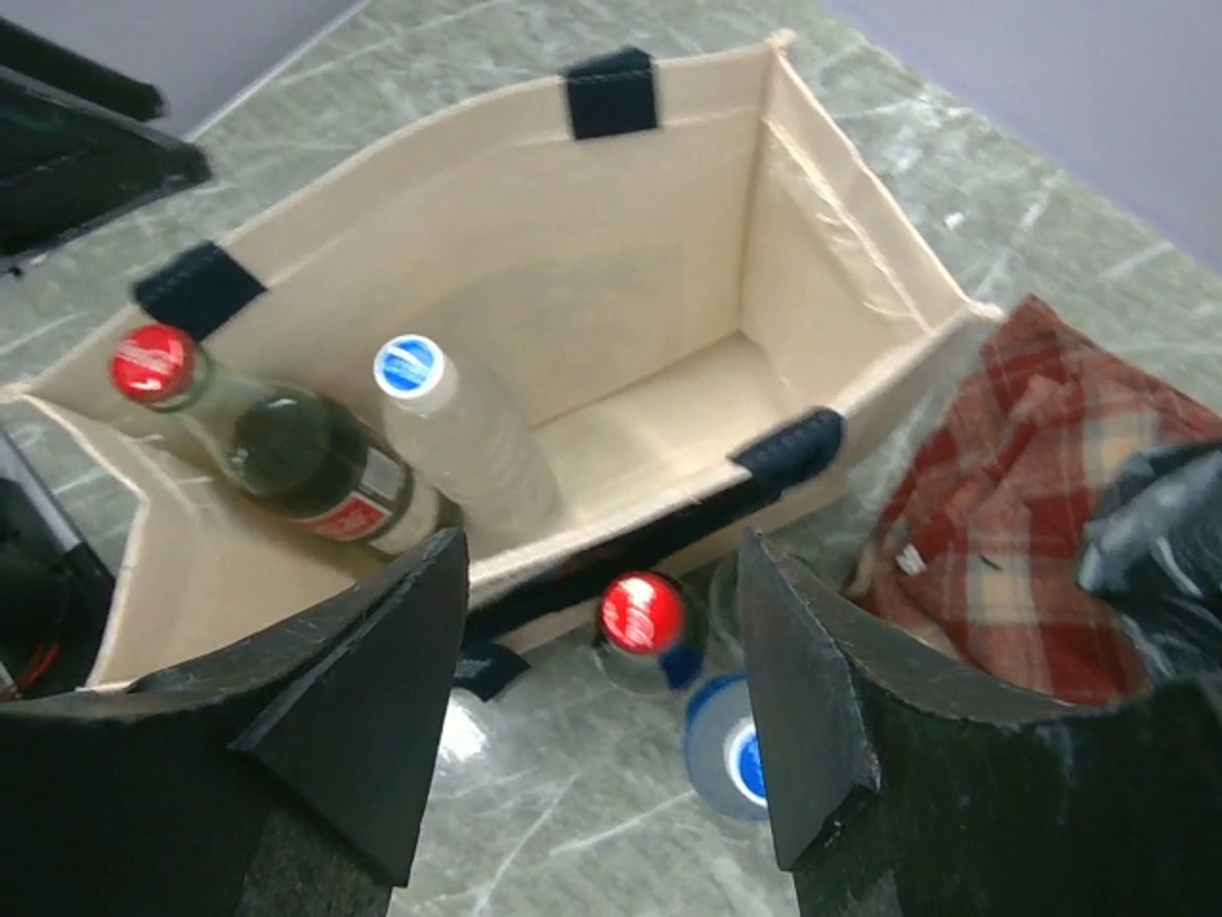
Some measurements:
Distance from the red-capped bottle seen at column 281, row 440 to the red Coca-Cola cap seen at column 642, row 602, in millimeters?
~167mm.
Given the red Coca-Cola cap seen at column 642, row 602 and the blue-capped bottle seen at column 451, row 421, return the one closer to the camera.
The red Coca-Cola cap.
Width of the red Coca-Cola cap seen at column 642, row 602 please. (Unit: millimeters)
~27mm.
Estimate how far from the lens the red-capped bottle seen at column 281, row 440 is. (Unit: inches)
~12.1in.
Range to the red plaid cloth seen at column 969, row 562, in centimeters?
~44.4cm.
